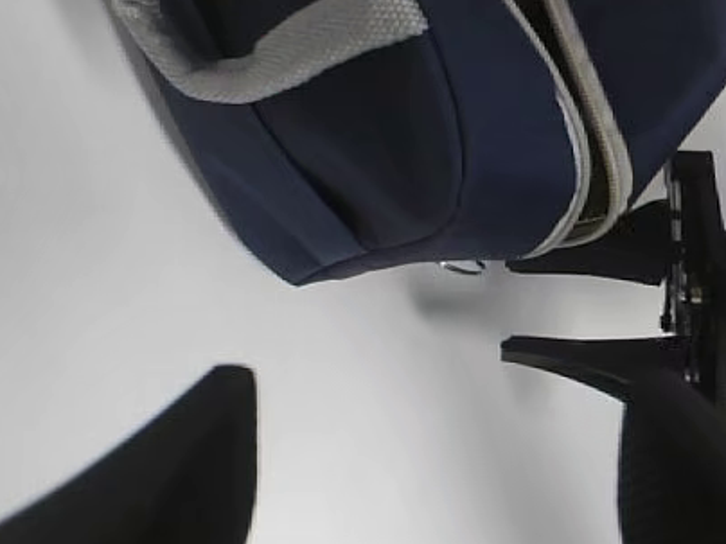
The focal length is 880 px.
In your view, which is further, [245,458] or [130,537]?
[245,458]

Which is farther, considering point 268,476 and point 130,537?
point 268,476

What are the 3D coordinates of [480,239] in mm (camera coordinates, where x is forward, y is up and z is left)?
(239, 9, -32)

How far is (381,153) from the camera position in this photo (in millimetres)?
236

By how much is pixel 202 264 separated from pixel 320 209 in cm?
10.2

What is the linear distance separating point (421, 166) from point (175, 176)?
0.174 m

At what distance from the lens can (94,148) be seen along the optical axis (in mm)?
361

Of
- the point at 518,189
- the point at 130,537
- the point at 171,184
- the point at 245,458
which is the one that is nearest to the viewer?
the point at 130,537

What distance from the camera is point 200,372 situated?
1.227ft

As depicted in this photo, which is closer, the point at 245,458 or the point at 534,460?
the point at 245,458

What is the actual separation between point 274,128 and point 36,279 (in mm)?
130

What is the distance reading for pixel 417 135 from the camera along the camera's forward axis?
0.722 ft

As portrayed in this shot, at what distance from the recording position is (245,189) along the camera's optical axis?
33.8 centimetres

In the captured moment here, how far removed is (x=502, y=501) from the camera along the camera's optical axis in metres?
0.420

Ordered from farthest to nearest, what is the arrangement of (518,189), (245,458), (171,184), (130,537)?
(171,184), (518,189), (245,458), (130,537)

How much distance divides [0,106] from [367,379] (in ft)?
0.612

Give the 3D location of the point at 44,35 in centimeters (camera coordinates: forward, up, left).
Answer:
(35.8, 9.4, 12.5)

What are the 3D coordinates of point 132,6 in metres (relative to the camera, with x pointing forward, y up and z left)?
(0.278, 0.082, 0.071)

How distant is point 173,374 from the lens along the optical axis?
0.369 meters

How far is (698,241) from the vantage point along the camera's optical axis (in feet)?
1.003

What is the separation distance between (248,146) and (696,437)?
22.4 cm

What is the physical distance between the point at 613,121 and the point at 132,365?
0.704 ft

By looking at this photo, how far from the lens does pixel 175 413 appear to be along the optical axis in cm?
10.2
